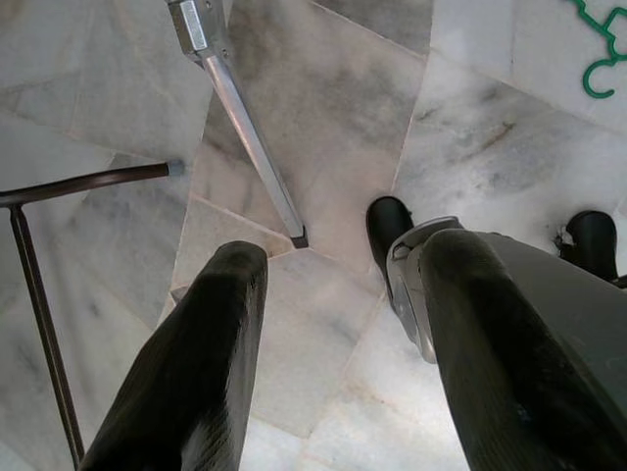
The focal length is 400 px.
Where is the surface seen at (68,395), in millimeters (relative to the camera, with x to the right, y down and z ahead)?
(-361, 233, 577)

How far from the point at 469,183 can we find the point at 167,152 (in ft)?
1.568

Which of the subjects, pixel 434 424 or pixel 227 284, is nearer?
pixel 227 284

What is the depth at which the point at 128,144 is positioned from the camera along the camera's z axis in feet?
2.140

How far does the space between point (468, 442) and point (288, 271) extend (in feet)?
1.881

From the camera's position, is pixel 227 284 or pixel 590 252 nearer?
pixel 227 284

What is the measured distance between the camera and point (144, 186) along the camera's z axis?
0.658 m

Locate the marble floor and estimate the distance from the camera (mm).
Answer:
(323, 119), 612 mm

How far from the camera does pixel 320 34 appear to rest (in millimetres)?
598

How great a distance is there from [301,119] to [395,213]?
204mm

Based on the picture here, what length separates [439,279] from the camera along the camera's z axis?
9.0 centimetres

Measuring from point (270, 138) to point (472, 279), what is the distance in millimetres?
577

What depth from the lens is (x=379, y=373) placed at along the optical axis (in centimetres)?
64.5

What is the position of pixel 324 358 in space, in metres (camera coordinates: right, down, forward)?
(0.013, 0.202, 0.653)

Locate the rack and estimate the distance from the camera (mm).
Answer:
(244, 129), 383 mm

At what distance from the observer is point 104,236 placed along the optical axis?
26.65 inches

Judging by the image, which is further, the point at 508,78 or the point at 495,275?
the point at 508,78

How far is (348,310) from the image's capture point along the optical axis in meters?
0.640

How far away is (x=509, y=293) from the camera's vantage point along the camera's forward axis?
7.0 cm
